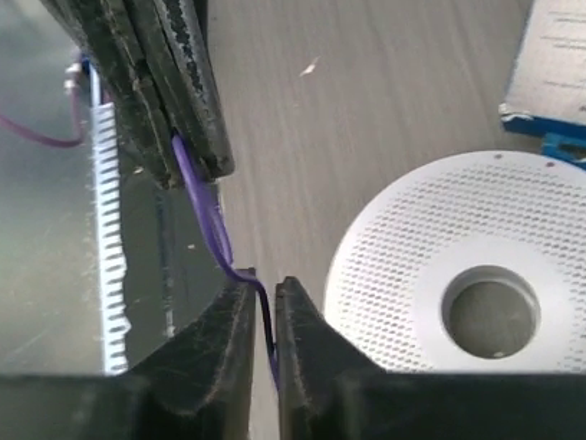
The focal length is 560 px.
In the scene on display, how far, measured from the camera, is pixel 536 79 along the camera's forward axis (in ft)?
1.279

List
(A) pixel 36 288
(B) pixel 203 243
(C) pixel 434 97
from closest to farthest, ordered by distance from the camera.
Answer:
(C) pixel 434 97 < (B) pixel 203 243 < (A) pixel 36 288

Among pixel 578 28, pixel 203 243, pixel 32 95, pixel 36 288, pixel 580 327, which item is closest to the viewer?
pixel 580 327

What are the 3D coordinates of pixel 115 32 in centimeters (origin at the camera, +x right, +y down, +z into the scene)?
(-2.8, -3.0, 8.9)

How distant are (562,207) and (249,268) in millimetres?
235

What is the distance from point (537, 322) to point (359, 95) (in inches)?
9.14

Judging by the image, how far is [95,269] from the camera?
512 mm

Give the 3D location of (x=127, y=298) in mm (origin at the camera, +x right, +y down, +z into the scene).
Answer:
(-147, 69, 491)

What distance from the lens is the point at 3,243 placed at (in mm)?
560

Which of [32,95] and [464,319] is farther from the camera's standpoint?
[32,95]

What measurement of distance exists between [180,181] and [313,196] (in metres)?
0.356

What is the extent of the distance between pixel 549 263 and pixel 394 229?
9.2 cm

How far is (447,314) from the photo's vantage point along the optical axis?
35.9 cm

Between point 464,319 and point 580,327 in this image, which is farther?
point 464,319

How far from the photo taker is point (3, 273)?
1.802 ft

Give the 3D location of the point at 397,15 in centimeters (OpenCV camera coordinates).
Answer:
(8.8, -17.3, 47.7)

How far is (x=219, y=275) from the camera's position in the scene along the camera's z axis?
1.539 feet

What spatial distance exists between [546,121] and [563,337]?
15.0 cm

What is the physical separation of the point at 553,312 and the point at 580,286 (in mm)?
21

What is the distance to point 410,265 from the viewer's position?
35.2cm

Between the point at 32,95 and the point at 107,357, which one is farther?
the point at 32,95

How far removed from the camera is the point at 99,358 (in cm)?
48.5

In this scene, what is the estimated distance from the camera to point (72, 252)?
0.527 meters
